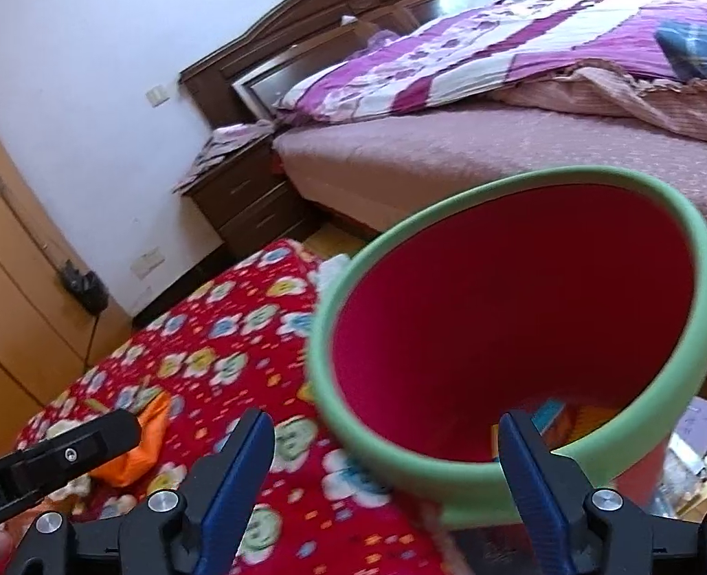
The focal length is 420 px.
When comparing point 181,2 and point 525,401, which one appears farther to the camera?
point 181,2

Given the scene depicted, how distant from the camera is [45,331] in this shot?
108.8cm

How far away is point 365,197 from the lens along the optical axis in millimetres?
1217

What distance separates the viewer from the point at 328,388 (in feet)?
0.74

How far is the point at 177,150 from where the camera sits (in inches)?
74.15

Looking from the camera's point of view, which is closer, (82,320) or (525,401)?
(525,401)

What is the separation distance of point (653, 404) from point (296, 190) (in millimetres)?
1827

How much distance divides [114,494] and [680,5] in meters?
1.83

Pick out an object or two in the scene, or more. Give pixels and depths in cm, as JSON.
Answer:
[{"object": "bin", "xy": [702, 276], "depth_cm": 14.3}]

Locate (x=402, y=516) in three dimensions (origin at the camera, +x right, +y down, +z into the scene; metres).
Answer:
(0.021, 0.108, 0.179)

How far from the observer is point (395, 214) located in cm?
112.8

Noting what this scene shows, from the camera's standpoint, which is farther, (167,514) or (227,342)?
(227,342)

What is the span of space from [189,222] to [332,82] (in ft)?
3.21

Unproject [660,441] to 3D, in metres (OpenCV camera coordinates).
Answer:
(0.126, 0.063, 0.134)

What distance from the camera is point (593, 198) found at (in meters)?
0.26

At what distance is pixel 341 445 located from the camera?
8.34 inches

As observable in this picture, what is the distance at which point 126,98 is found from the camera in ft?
5.52

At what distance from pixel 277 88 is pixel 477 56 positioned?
1037mm
